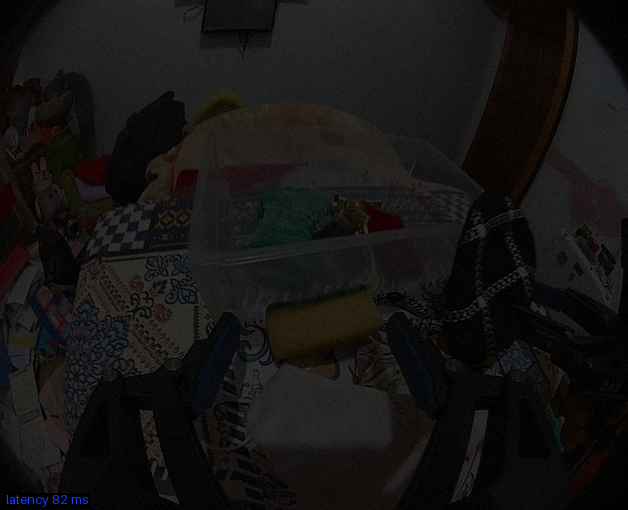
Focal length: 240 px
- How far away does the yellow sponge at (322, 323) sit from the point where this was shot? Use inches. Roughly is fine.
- 5 inches
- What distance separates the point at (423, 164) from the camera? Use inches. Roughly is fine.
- 11 inches
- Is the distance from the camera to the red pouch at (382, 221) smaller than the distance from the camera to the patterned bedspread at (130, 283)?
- No
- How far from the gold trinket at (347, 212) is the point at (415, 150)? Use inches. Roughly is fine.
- 6 inches
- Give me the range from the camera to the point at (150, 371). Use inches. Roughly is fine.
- 5 inches
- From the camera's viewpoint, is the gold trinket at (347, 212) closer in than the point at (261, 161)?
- Yes
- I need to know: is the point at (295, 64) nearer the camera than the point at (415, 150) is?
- No
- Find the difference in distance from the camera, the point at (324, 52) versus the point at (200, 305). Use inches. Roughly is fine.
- 37 inches
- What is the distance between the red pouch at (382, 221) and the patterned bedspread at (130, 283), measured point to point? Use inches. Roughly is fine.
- 9 inches
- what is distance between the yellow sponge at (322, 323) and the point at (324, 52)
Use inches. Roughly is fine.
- 63 inches
